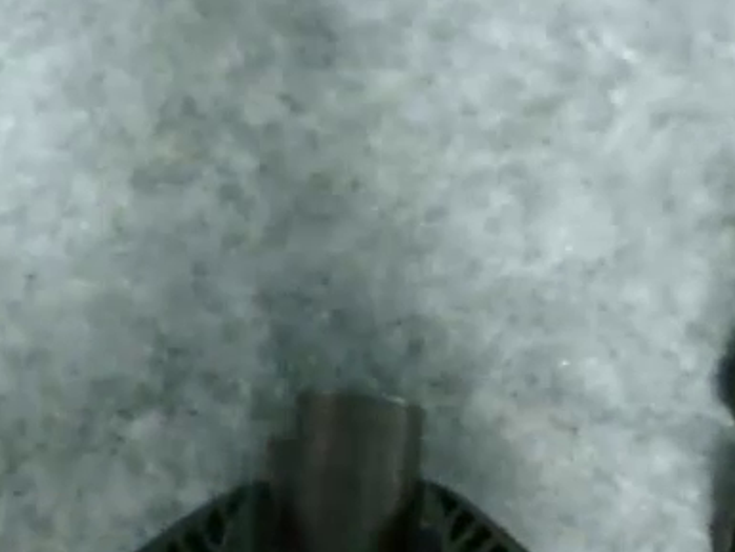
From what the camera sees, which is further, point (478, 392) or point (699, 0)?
point (699, 0)

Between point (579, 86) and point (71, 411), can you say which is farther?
point (579, 86)

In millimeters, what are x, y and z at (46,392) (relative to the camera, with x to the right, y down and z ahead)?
(-46, 17, 121)

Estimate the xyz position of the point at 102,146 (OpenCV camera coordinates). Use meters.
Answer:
(-0.040, -0.020, 0.132)

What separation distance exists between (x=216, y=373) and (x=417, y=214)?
39 mm

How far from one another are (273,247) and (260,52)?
32 millimetres

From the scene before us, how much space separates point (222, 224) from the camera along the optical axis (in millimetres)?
130

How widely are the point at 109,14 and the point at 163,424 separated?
0.215ft

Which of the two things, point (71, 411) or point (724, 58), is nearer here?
point (71, 411)

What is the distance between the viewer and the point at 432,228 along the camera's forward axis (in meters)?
0.133

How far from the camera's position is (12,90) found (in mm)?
133

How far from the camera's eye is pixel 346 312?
0.128 meters

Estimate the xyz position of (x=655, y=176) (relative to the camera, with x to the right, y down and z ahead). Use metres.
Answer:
(0.045, -0.015, 0.138)

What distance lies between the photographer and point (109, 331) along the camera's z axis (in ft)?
0.408

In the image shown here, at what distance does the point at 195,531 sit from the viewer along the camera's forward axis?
0.343 feet

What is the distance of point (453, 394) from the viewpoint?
0.414 ft

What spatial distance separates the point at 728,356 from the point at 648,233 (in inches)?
0.87

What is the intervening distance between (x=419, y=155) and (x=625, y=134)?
3.3 centimetres

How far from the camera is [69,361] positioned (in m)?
0.123

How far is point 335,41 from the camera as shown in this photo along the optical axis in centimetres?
14.0
